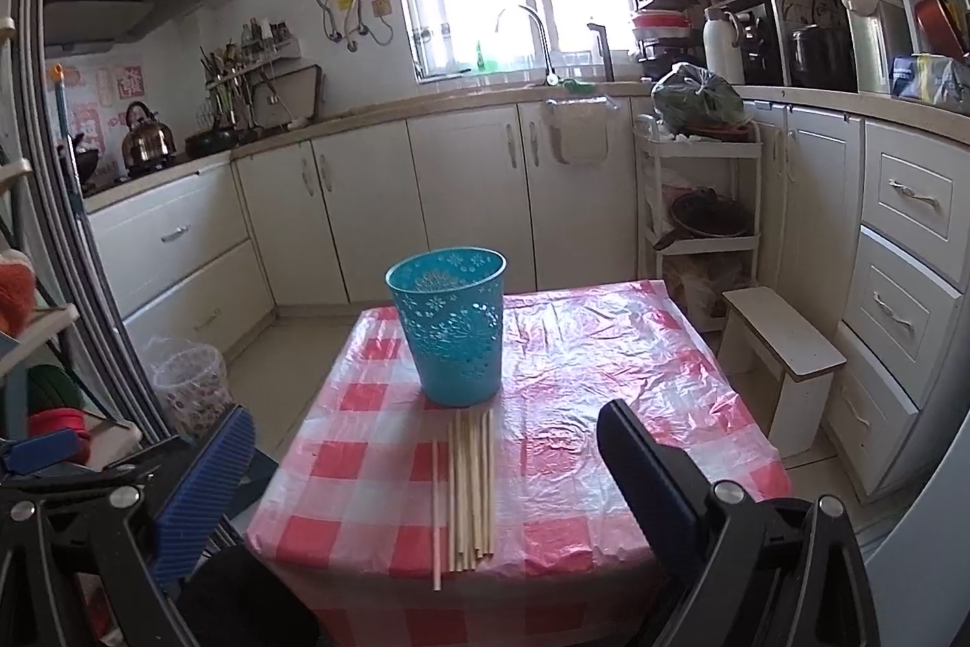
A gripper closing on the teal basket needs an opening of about 10.5 centimeters.
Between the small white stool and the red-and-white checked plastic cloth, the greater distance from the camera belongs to the small white stool.
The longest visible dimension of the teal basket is 18.5 centimeters.
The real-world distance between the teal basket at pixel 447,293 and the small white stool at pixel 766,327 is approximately 75.6 centimeters.
